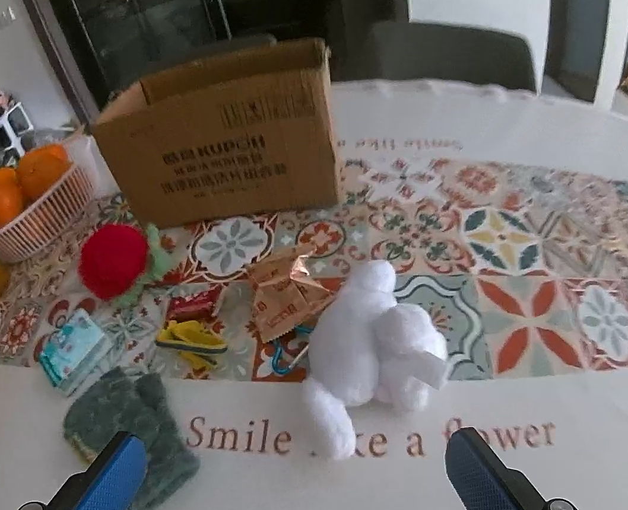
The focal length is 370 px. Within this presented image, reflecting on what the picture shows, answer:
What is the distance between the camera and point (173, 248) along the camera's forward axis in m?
0.378

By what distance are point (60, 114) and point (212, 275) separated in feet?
5.930

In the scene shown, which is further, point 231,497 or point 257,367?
point 257,367

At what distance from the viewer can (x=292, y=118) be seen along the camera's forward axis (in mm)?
305

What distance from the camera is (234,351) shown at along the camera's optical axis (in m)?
0.282

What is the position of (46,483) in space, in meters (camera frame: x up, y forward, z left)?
(-0.186, 0.207, 0.236)

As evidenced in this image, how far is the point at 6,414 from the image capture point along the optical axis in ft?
0.847

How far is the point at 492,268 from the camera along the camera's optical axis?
1.011ft

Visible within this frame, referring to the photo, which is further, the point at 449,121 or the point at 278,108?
the point at 449,121

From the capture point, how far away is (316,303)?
277 mm

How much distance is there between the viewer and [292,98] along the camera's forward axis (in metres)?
0.291

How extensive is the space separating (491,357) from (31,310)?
1.656ft

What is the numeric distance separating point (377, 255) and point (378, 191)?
0.099 metres

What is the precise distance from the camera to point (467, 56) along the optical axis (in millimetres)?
632

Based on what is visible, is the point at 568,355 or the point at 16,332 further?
the point at 16,332

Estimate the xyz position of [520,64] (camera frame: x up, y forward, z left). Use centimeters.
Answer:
(43.1, 61.6, -43.4)

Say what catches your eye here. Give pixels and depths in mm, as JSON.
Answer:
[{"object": "cardboard box", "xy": [225, 142], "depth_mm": 322}]

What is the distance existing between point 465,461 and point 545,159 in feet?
1.591
